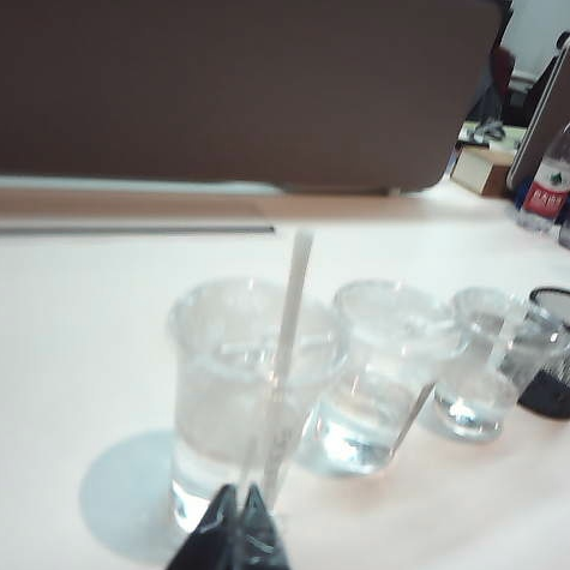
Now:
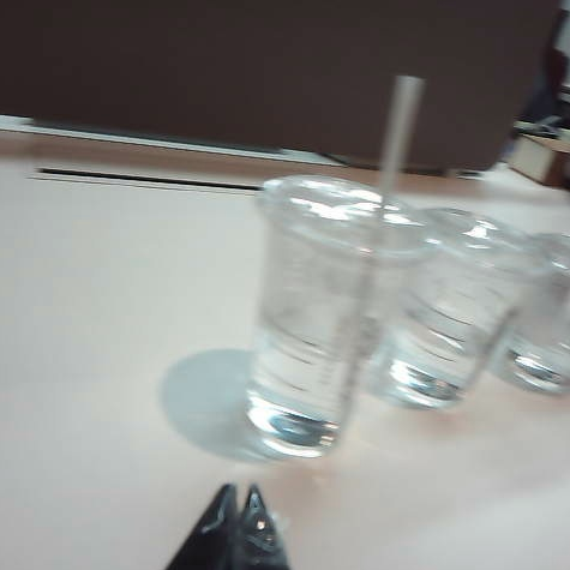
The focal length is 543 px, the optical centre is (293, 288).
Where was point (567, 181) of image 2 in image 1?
[506, 192]
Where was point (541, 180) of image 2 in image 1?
[482, 192]
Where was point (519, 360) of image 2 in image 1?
[447, 409]
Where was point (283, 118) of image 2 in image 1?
[222, 152]
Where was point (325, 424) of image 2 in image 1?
hidden
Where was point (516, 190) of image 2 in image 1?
[457, 206]
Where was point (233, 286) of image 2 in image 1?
[168, 352]
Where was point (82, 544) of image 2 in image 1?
out of view
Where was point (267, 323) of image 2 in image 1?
[185, 434]
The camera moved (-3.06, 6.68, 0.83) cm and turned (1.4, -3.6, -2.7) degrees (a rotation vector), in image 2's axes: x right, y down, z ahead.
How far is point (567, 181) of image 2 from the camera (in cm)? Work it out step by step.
Same point in image 1: (506, 192)
Lens distortion: small
Without the rotation = (506, 192) rotated by (-1.4, 3.6, 2.7) degrees = (550, 214)
Parallax in y = 214 − 181 = 33 px
Pixels from centre = 214 − 288 = -74 px
Depth = (focal length × move down − pixels from centre × move ahead) ÷ parallax = (543 × 6.68 − (-74) × 0.83) ÷ 33 = (3627.24 − (-61.42)) ÷ 33 = 3688.66 ÷ 33 = 111.8 cm
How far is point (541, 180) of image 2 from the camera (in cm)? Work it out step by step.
Same point in image 1: (482, 192)
Lens distortion: small
Without the rotation = (482, 192) rotated by (-1.4, 3.6, 2.7) degrees = (524, 213)
Parallax in y = 213 − 180 = 33 px
Pixels from centre = 213 − 288 = -75 px
Depth = (focal length × move down − pixels from centre × move ahead) ÷ parallax = (543 × 6.68 − (-75) × 0.83) ÷ 33 = (3627.24 − (-62.25)) ÷ 33 = 3689.49 ÷ 33 = 111.8 cm
